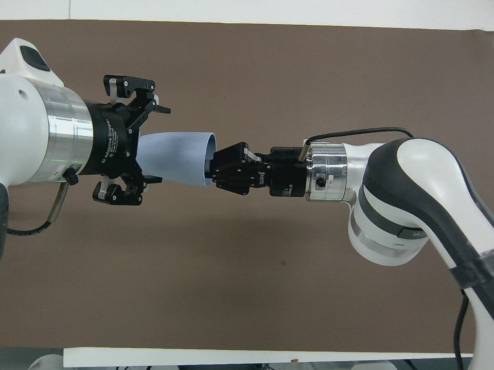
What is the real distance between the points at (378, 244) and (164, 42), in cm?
70.8
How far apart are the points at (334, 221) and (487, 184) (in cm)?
38.2
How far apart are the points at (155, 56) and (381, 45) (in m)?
0.570
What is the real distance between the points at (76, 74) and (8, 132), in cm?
71.4
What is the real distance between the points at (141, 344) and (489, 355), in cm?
69.5
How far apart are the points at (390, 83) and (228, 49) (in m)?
0.415
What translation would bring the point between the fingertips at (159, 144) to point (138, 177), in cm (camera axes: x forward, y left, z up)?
-4.9, 1.7, -4.5
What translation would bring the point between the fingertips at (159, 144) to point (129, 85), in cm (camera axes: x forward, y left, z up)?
-9.4, 1.6, 5.4
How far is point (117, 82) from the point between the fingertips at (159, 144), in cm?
11.8
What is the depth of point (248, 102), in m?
0.875
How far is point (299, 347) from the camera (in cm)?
81.6
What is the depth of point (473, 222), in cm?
33.4
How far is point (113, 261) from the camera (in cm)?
83.9
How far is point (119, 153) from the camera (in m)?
0.350
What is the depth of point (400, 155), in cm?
37.1
